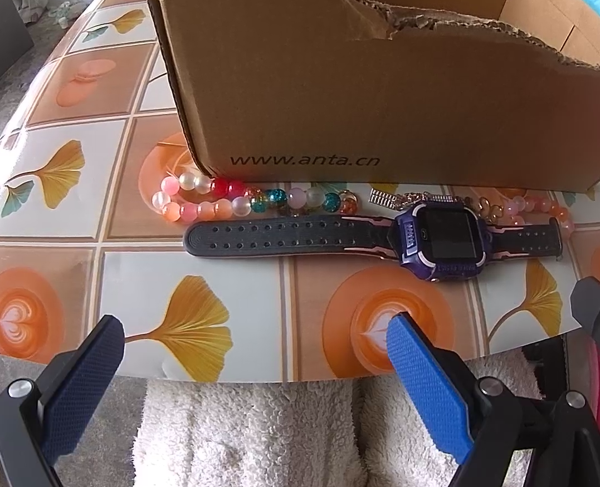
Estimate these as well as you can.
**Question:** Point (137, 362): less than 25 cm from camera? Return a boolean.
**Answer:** true

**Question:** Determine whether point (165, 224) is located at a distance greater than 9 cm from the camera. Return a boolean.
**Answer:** true

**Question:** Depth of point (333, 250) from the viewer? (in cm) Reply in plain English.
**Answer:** In camera coordinates, point (333, 250) has a depth of 16.4 cm.

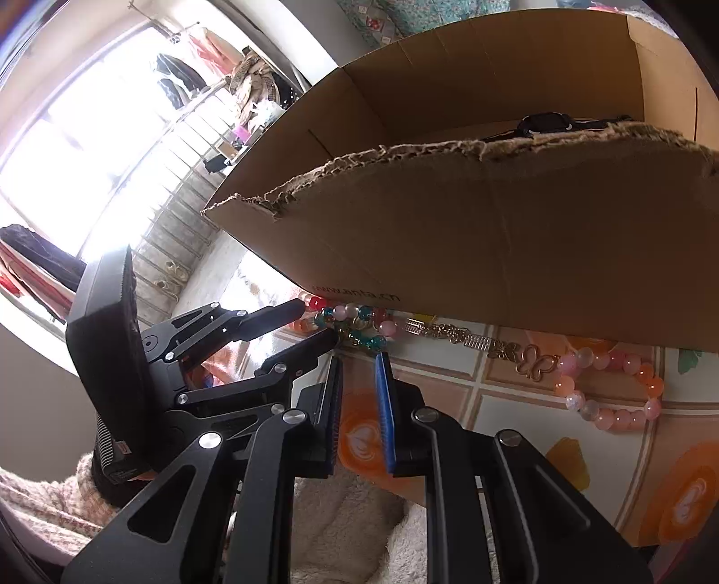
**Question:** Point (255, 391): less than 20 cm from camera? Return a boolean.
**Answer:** true

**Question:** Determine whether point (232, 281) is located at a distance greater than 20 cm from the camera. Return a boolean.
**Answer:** true

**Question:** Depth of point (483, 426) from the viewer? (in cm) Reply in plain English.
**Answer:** In camera coordinates, point (483, 426) has a depth of 11.3 cm.

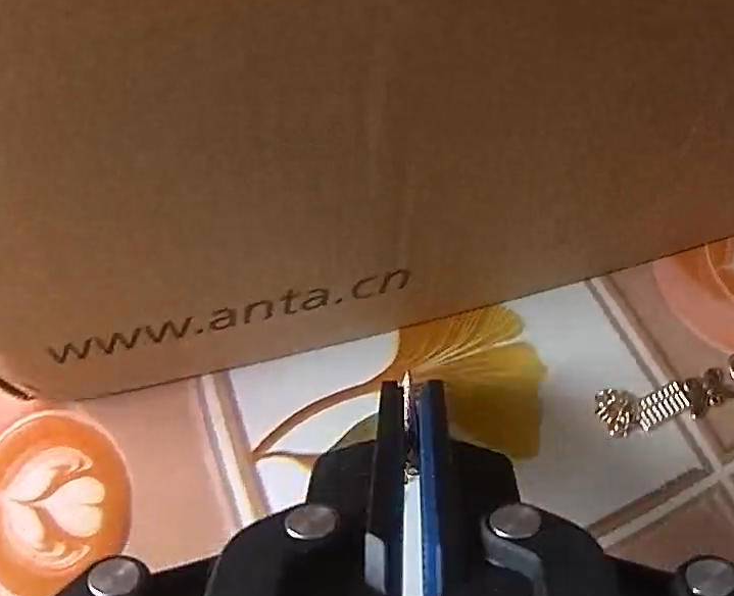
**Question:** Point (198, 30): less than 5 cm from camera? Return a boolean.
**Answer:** false

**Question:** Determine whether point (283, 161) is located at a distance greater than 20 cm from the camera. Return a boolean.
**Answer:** false

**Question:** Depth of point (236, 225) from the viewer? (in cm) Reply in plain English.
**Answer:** In camera coordinates, point (236, 225) has a depth of 10.4 cm.

